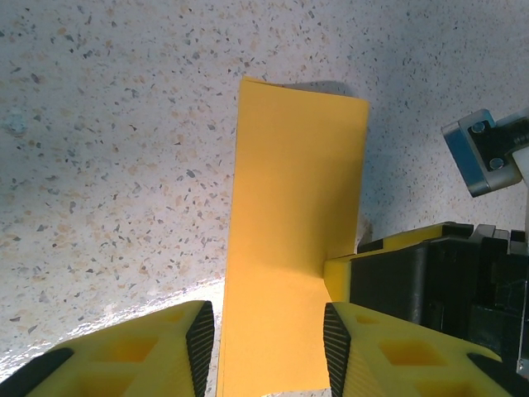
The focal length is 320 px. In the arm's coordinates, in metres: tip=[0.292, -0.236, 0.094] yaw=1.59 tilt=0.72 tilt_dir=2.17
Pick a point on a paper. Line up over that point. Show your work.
Paper: at (300, 138)
Spot straight below the gripper: (170, 252)
Error right in the image ≈ 0.082 m
Error up in the image ≈ 0.059 m
Image right, in the arm's axes = (cos(yaw), sin(yaw)) = (cos(1.59), sin(1.59)) = (-0.019, 1.000)
Image up, in the arm's axes = (-sin(yaw), cos(yaw)) = (-1.000, -0.019)
Move = error right × image right + error up × image up = 0.082 × (-0.019, 1.000) + 0.059 × (-1.000, -0.019) = (-0.061, 0.081) m
Target = tip + move = (0.292, -0.236) + (-0.061, 0.081) = (0.231, -0.155) m
Length of the move = √((-0.061)² + 0.081²) = 0.101 m
Lined up already (within 0.02 m)? 0.101 ≥ 0.02, so no
